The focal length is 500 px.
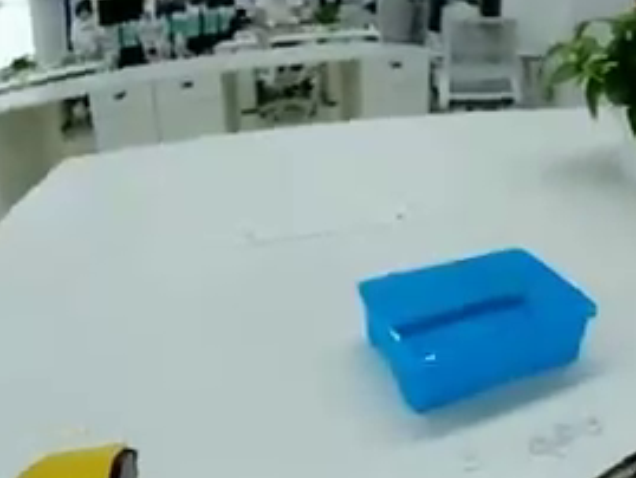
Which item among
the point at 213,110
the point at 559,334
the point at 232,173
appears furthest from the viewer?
the point at 213,110

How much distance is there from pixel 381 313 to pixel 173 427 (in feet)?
0.65

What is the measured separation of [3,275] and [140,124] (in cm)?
224.9

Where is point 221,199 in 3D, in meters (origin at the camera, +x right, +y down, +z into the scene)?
(-0.168, -0.065, 0.848)

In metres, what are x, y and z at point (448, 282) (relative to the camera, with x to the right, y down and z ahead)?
(0.115, 0.040, 0.433)

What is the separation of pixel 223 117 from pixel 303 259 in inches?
88.40

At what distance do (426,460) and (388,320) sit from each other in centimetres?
12.9

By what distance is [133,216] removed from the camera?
800 mm

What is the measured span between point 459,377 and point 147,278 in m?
0.41

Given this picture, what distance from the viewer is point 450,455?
12.67 inches

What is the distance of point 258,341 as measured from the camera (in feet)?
1.55

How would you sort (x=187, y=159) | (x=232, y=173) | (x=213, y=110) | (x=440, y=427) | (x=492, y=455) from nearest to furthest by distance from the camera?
(x=492, y=455) < (x=440, y=427) < (x=232, y=173) < (x=187, y=159) < (x=213, y=110)

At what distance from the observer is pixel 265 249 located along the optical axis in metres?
0.65

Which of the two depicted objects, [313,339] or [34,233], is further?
[34,233]

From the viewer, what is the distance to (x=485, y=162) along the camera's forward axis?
3.112 feet

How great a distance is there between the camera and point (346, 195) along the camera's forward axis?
819 mm

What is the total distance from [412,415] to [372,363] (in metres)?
0.07

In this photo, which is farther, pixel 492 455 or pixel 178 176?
pixel 178 176

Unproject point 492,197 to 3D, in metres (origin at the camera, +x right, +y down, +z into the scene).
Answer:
(0.281, -0.066, 0.768)

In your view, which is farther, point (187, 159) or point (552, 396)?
point (187, 159)

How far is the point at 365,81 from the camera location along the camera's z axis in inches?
112.57

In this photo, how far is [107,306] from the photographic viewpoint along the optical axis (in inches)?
21.53

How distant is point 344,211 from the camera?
76.0cm
